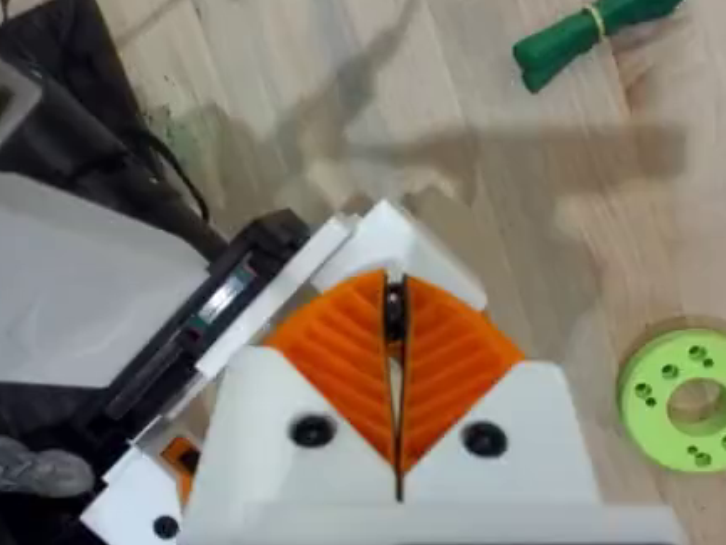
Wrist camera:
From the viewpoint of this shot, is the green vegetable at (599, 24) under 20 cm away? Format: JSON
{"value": false}
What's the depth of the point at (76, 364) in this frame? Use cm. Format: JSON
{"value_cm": 20.4}
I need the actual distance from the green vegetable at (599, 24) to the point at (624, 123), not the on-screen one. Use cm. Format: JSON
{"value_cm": 6.6}
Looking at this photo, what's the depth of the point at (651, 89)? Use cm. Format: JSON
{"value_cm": 36.9}
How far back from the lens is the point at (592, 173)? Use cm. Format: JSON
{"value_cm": 38.4}
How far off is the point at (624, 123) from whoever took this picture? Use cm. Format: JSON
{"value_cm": 37.5}
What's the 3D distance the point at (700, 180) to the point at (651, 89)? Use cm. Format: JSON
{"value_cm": 6.4}
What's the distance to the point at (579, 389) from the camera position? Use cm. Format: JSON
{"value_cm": 41.4}
